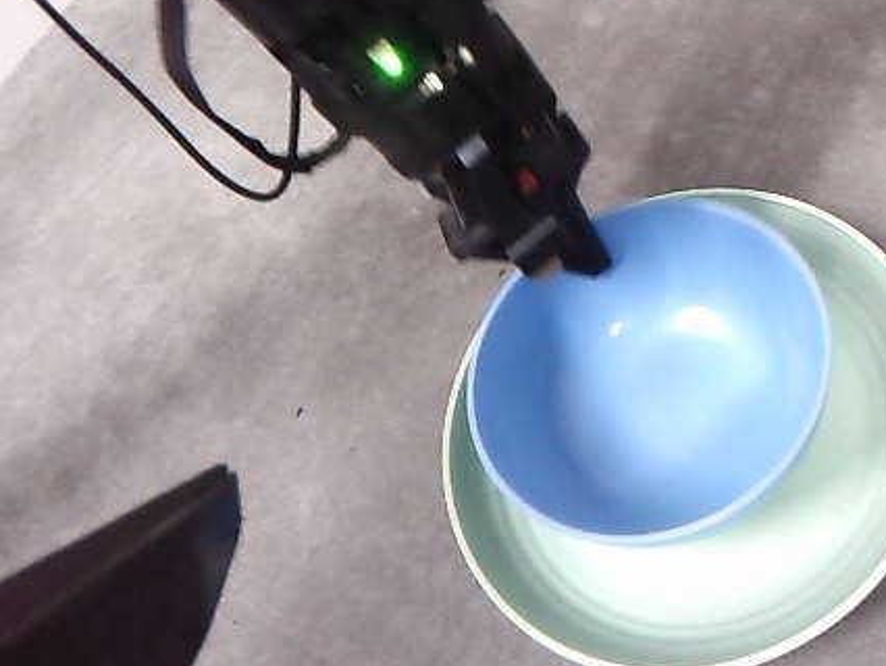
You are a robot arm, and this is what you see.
The fingertips would draw even with the bowl at pixel (647, 375) after a forward move of 24.0cm.
Compared with the fingertips, the bowl at pixel (647, 375) sits off to the side by 2.7cm to the right.
You point straight at the plate at pixel (837, 531) after moving 9.1cm to the right and 13.9cm down.
The axial distance from the jaws to the plate at pixel (837, 531) is 17.6cm.
